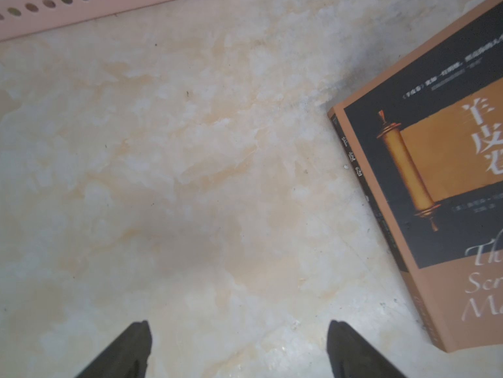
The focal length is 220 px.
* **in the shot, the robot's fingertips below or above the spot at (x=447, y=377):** Above
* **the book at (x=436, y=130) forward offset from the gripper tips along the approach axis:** 85 mm
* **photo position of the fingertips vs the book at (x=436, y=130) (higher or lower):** Lower
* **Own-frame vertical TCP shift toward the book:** Up
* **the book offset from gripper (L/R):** 139 mm right
